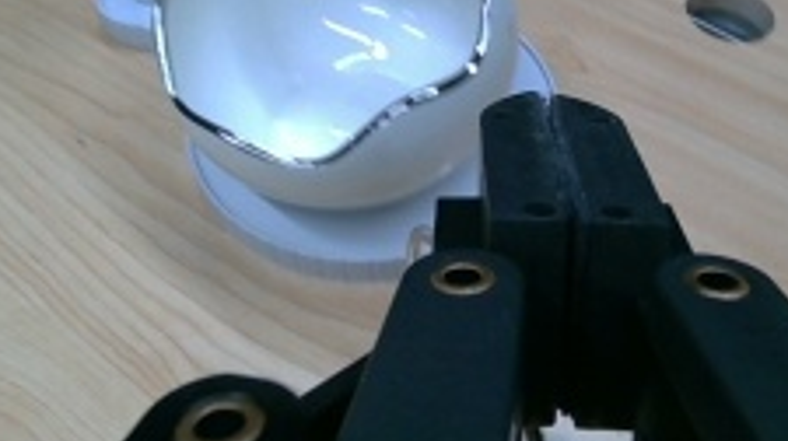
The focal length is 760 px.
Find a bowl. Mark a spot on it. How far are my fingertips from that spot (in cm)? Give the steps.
Where the fingertips would meet: at (542, 177), depth ≈ 11.2 cm
Bowl: at (337, 36), depth ≈ 34.1 cm
Forward = object depth - fingertip depth = 34.1 - 11.2 = 22.9 cm
Right of the fingertips ≈ -7.3 cm
Down from the fingertips ≈ -4.9 cm
Straight-line distance = √(forward² + right² + down²) = √(22.9² + (-7.3)² + (-4.9)²) = 24.5 cm
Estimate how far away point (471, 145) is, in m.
0.281
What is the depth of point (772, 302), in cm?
7.0
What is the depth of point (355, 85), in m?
0.330
